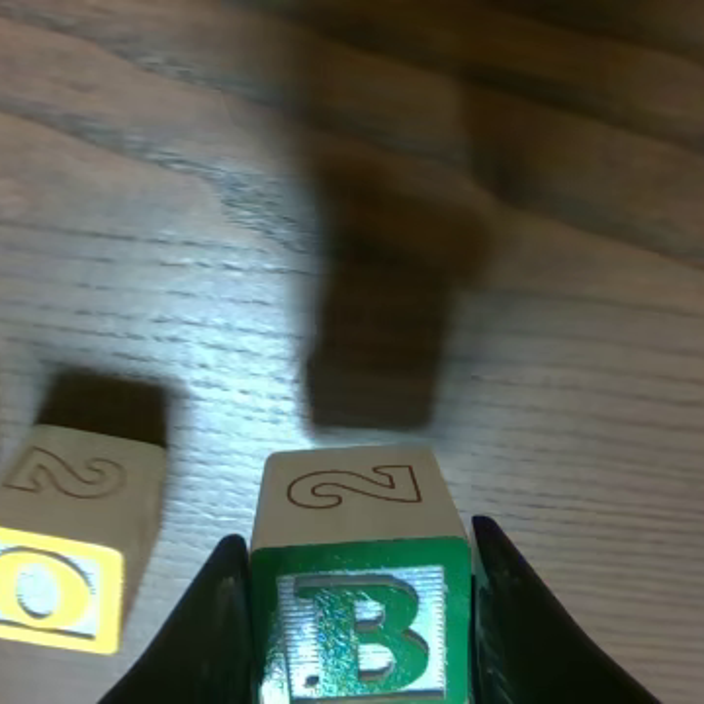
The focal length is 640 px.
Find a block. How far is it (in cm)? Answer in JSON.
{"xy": [360, 554], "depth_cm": 8.4}
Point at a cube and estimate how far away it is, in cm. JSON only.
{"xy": [57, 536], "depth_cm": 11.0}
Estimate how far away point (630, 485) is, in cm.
13.8
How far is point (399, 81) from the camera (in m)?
0.102
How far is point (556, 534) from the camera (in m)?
0.145
